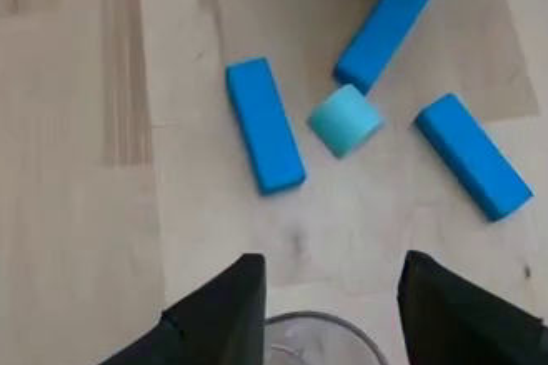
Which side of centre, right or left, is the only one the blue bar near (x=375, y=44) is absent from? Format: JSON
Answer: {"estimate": "left"}
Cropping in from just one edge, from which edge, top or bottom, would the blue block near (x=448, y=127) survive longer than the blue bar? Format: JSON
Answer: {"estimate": "top"}
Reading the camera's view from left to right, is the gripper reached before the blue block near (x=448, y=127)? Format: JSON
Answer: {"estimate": "yes"}
